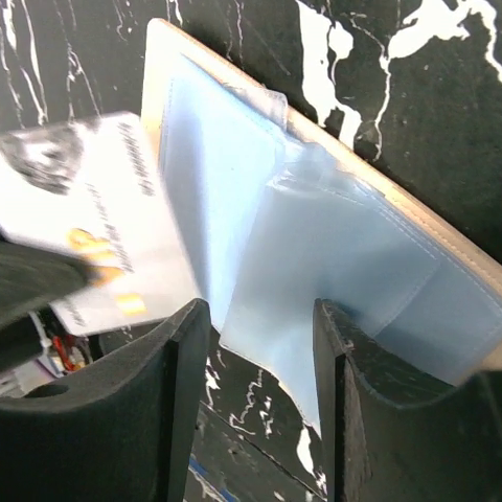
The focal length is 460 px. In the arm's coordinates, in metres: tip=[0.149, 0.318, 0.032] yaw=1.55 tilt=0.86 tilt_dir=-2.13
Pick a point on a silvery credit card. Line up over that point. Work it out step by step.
Silvery credit card: pixel (64, 178)
Spot straight below the gripper: (284, 294)
Error right in the image ≈ -0.048 m
Error up in the image ≈ 0.042 m
Image right, in the arm's axes = (cos(yaw), sin(yaw)) = (cos(1.55), sin(1.55)) = (0.021, 1.000)
Image up, in the arm's axes = (-sin(yaw), cos(yaw)) = (-1.000, 0.021)
Move = error right × image right + error up × image up = -0.048 × (0.021, 1.000) + 0.042 × (-1.000, 0.021) = (-0.043, -0.047) m
Goal = tip + move = (0.149, 0.318) + (-0.043, -0.047) = (0.106, 0.271) m
Distance to move = √((-0.043)² + (-0.047)²) = 0.064 m
Lined up already (within 0.02 m)? 0.064 ≥ 0.02, so no
